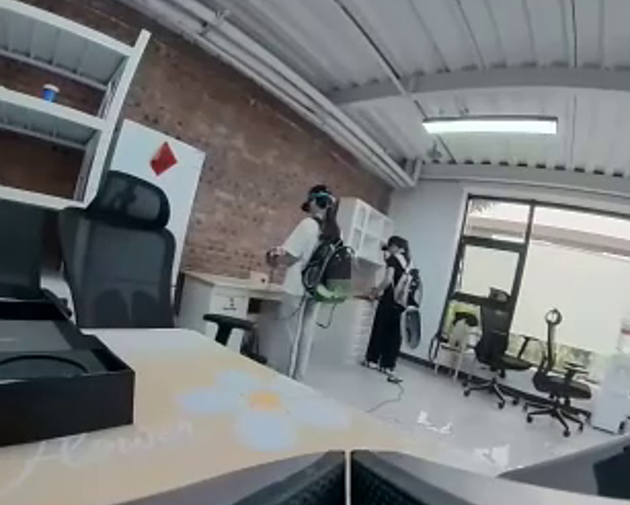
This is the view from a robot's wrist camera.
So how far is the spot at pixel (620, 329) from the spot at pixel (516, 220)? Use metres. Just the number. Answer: 1.88
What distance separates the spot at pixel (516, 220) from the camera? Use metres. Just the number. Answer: 3.66
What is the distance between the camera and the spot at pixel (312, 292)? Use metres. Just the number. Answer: 2.10
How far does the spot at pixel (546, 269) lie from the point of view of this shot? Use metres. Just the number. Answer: 3.29
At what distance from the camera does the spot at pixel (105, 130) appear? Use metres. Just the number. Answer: 1.39
